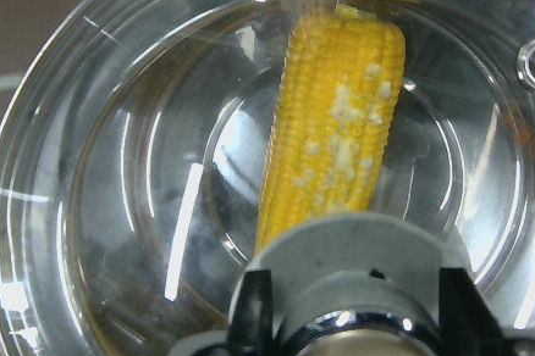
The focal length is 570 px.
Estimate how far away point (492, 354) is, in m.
0.114
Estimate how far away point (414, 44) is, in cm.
25.9
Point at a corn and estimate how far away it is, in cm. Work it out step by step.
Location: (341, 78)
Edges: (274, 121), (385, 143)
Size in pixels = √((385 − 274)² + (143 − 121)²) = 113 px
Actual size ≈ 4.8 cm
Distance from the camera = focal length × actual size ÷ size in pixels = 570 × 4.8 ÷ 113 = 24.2 cm
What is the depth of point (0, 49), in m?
0.324
